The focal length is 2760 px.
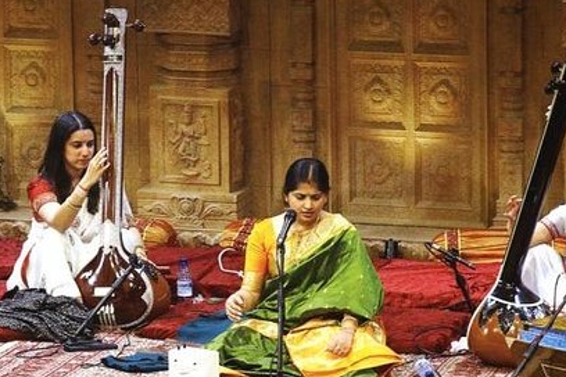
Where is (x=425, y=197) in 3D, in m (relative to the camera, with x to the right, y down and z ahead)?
(0.76, 0.05, 14.74)

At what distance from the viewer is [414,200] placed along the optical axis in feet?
48.3

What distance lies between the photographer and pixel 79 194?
42.3 ft

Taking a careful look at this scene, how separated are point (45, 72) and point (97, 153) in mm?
2362

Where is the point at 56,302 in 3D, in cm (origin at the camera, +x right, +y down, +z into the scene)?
(-107, 54, 1304)

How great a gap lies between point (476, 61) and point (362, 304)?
2.59m

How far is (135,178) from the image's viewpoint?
15186 millimetres

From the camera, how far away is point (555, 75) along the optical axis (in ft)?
39.2

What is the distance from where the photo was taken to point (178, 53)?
48.5 ft

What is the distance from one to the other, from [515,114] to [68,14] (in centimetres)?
255

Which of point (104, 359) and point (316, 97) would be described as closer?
point (104, 359)

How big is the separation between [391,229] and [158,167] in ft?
4.29

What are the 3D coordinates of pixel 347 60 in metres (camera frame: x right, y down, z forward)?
(0.34, -0.68, 14.73)

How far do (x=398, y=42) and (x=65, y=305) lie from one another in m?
2.64

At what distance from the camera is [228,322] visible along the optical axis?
1306 cm

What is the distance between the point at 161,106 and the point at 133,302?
2.03 meters

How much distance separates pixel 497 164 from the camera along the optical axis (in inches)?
572

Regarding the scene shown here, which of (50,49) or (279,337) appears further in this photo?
(50,49)

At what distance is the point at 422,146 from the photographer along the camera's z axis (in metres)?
14.7

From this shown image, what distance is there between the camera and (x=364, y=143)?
14786mm

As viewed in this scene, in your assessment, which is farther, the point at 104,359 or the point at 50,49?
the point at 50,49
